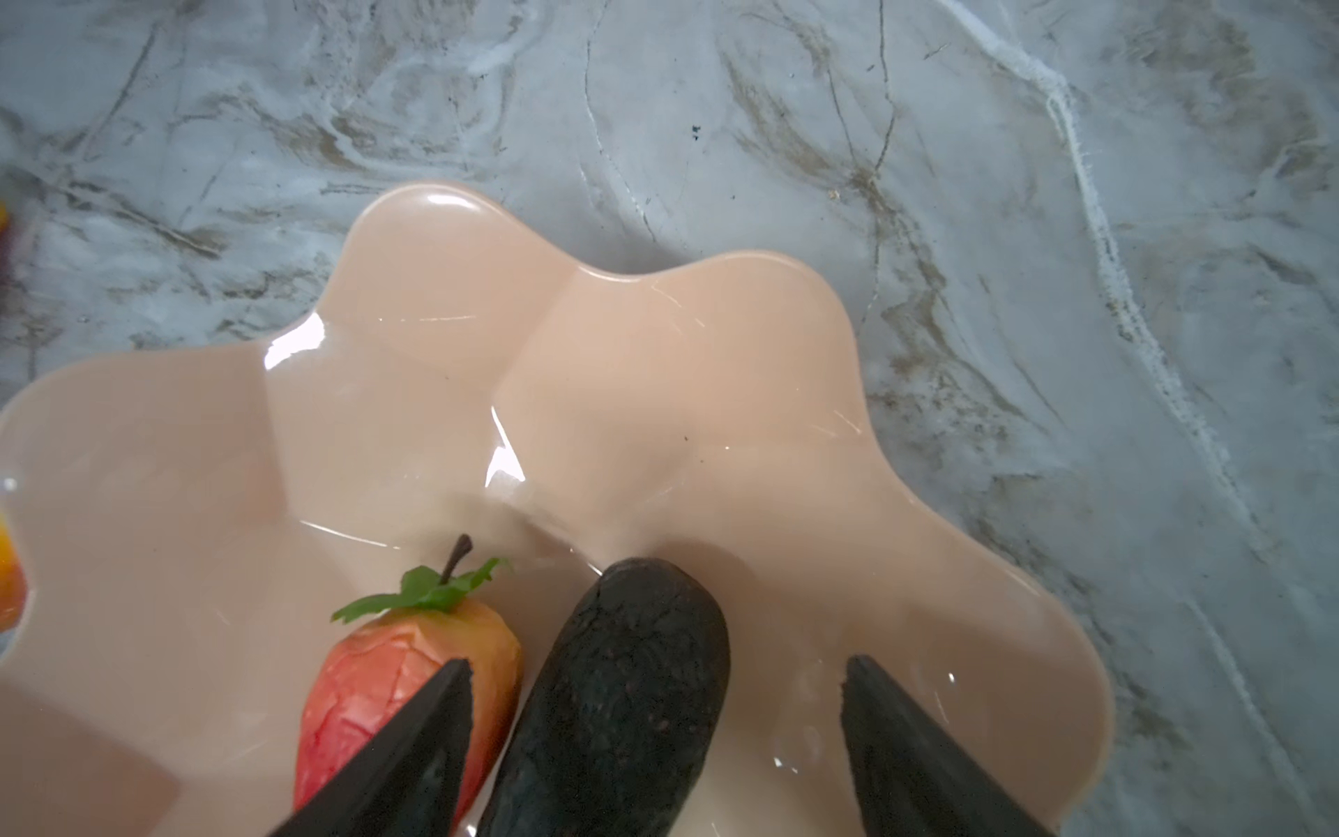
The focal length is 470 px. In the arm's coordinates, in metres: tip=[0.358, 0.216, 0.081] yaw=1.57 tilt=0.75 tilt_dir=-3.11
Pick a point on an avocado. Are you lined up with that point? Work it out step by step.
Avocado: pixel (615, 695)
Spot straight below the gripper: (656, 663)
Gap right in the image: about -0.009 m
Gap up in the image: about -0.006 m
Image right, in the arm's axes = (cos(yaw), sin(yaw)) = (cos(1.57), sin(1.57)) = (0.001, 1.000)
Image up, in the arm's axes = (-sin(yaw), cos(yaw)) = (-1.000, 0.001)
Move = gap right * image right + gap up * image up = -0.009 * (0.001, 1.000) + (-0.006) * (-1.000, 0.001) = (0.006, -0.009) m
New position = tip + move = (0.358, 0.216) + (0.006, -0.009) = (0.364, 0.207) m
Length of the move = sqrt(0.006^2 + (-0.009)^2) = 0.011 m
Lined up (within 0.02 m)? 0.011 < 0.02, so yes
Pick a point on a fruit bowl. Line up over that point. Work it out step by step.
Fruit bowl: pixel (653, 347)
Spot straight below the gripper: (656, 663)
Gap right in the image: about 0.000 m
Gap up in the image: about 0.075 m
Image right, in the arm's axes = (cos(yaw), sin(yaw)) = (cos(1.57), sin(1.57)) = (0.001, 1.000)
Image up, in the arm's axes = (-sin(yaw), cos(yaw)) = (-1.000, 0.001)
Move = gap right * image right + gap up * image up = 0.000 * (0.001, 1.000) + 0.075 * (-1.000, 0.001) = (-0.075, 0.000) m
New position = tip + move = (0.358, 0.216) + (-0.075, 0.000) = (0.283, 0.216) m
Length of the move = sqrt((-0.075)^2 + 0.000^2) = 0.075 m
Lined up already (within 0.02 m)? 0.075 >= 0.02, so no
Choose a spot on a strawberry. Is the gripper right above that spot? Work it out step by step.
Strawberry: pixel (378, 674)
Spot straight below the gripper: (656, 663)
Gap right in the image: about -0.062 m
Gap up in the image: about -0.002 m
Image right, in the arm's axes = (cos(yaw), sin(yaw)) = (cos(1.57), sin(1.57)) = (0.001, 1.000)
Image up, in the arm's axes = (-sin(yaw), cos(yaw)) = (-1.000, 0.001)
Move = gap right * image right + gap up * image up = -0.062 * (0.001, 1.000) + (-0.002) * (-1.000, 0.001) = (0.002, -0.062) m
New position = tip + move = (0.358, 0.216) + (0.002, -0.062) = (0.360, 0.154) m
Length of the move = sqrt(0.002^2 + (-0.062)^2) = 0.062 m
Lined up (within 0.02 m)? 0.062 >= 0.02, so no
